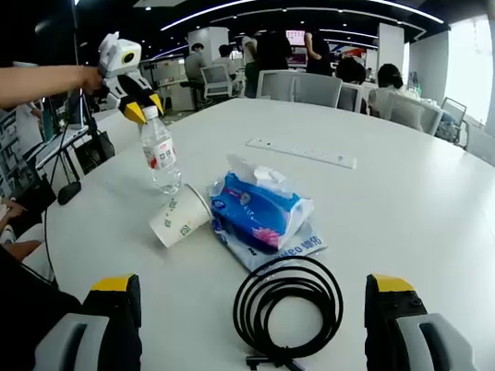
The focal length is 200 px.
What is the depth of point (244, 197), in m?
0.284
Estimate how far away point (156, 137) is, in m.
0.314
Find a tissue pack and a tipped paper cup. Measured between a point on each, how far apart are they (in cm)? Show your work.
Tissue pack: at (262, 211), depth: about 26.1 cm
Tipped paper cup: at (179, 217), depth: about 25.8 cm
Difference across the image: about 11.5 cm
Depth difference = 26.1 - 25.8 = 0.3 cm
Total distance = sqrt(difference across the image^2 + depth difference^2) = sqrt(11.5^2 + 0.3^2) = 11.5 cm
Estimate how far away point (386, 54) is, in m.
2.632
